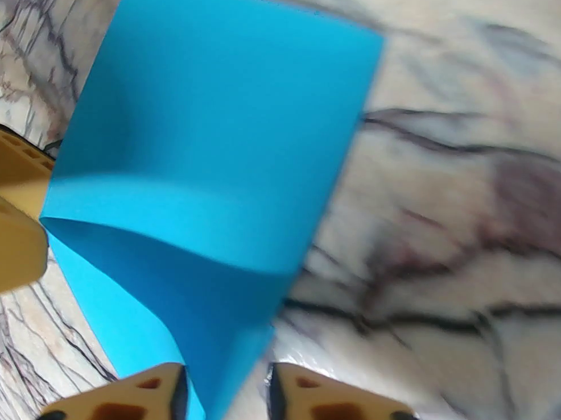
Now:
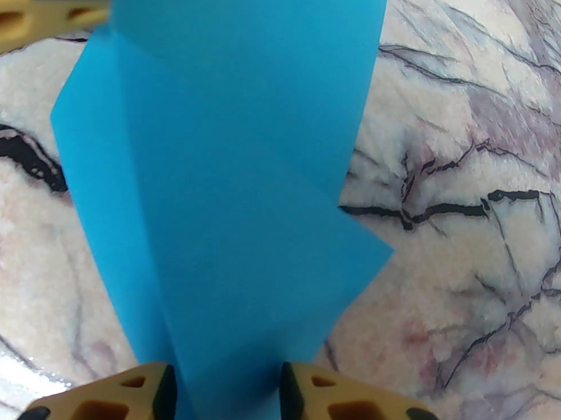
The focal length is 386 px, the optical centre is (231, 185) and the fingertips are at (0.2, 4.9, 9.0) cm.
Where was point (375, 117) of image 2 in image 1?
[343, 210]
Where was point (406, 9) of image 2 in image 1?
[416, 47]
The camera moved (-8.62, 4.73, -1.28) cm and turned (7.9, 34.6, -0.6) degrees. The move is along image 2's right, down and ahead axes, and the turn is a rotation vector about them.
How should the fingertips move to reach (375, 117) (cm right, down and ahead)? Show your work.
In image 1: (343, 210)
Lens distortion: small
Without the rotation = (343, 210) rotated by (-7.9, -34.6, 0.6) degrees = (101, 267)
Parallax in x = 101 − 375 = -274 px
Pixels from centre = 101 − 231 = -130 px
Depth = (focal length × move right − pixels from centre × move ahead) / parallax = (386 × (-8.62) − (-130) × (-1.28)) / (-274) = (-3327.32 − 166.4) / (-274) = -3493.72 / (-274) = 12.8 cm
Right of the camera ≈ 5.1 cm
Down from the camera ≈ -2.4 cm
Offset = (right, down, depth) − fingertips = (5.1, -2.4, 12.8) − (0.2, 4.9, 9.0) = (4.9, -7.3, 3.8) cm
Between the fingers? no
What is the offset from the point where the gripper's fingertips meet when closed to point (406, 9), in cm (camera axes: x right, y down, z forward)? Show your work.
In image 1: (416, 47)
Lens distortion: small
Without the rotation = (416, 47) rotated by (-7.9, -34.6, 0.6) degrees = (169, 115)
Parallax in x = 169 − 406 = -237 px
Pixels from centre = 169 − 231 = -62 px
Depth = (focal length × move right − pixels from centre × move ahead) / parallax = (386 × (-8.62) − (-62) × (-1.28)) / (-237) = (-3327.32 − 79.36) / (-237) = -3406.68 / (-237) = 14.4 cm
Right of the camera ≈ 7.9 cm
Down from the camera ≈ -7.9 cm
Offset = (right, down, depth) − fingertips = (7.9, -7.9, 14.4) − (0.2, 4.9, 9.0) = (7.7, -12.8, 5.4) cm
Between the fingers? no
